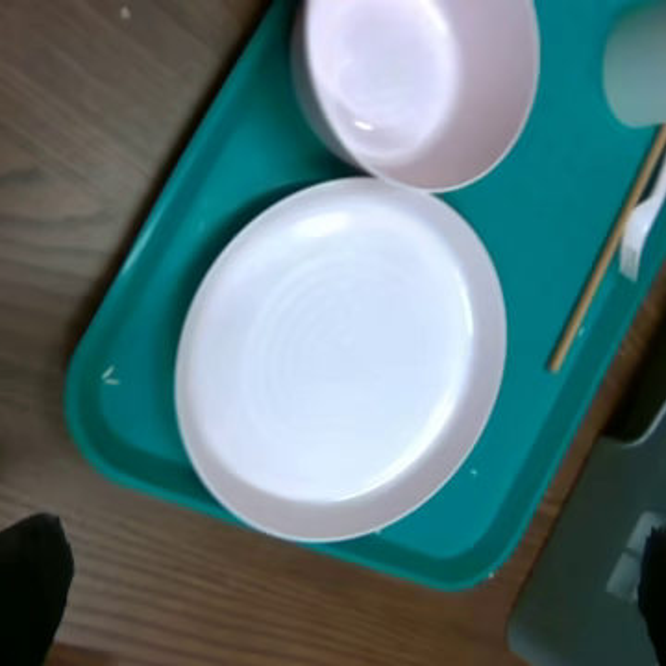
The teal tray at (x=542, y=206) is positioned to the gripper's right.
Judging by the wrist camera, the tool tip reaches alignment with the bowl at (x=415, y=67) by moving up.
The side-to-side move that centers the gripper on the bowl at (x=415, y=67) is 29mm right.
